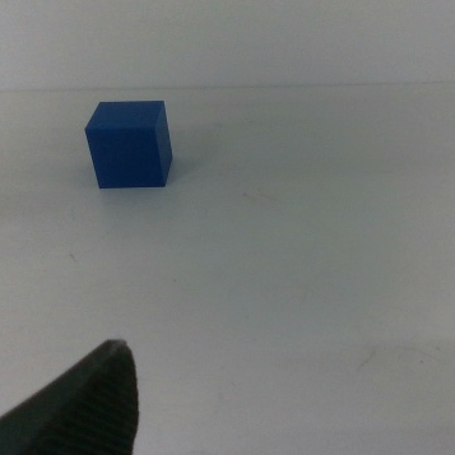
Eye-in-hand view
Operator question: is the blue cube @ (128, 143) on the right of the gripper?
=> nope
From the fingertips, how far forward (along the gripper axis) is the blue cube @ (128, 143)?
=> about 32.6 centimetres
